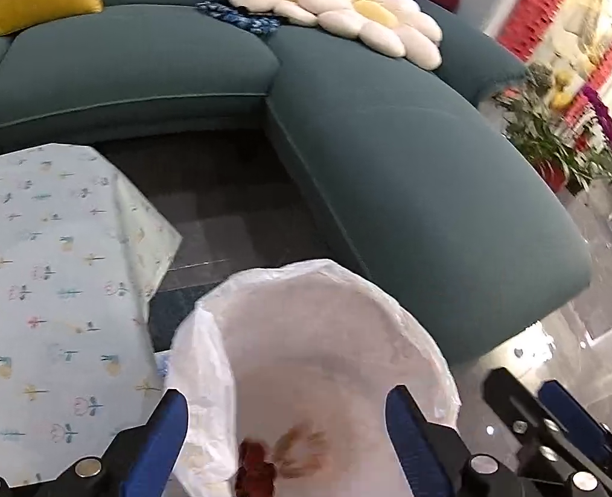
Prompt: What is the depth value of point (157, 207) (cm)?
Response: Around 92.8 cm.

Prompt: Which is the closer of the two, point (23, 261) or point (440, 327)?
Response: Point (23, 261).

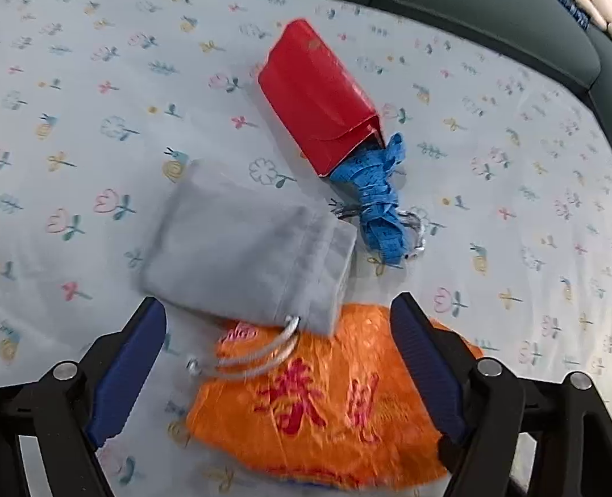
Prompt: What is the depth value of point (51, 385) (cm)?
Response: Around 6.4 cm.

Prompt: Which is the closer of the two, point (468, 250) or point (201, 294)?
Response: Point (201, 294).

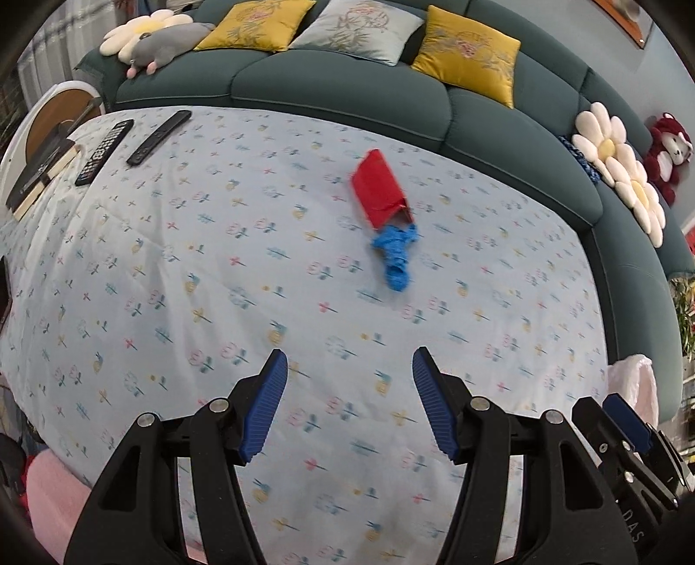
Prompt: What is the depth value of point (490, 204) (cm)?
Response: Around 35.3 cm.

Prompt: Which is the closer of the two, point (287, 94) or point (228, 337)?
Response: Point (228, 337).

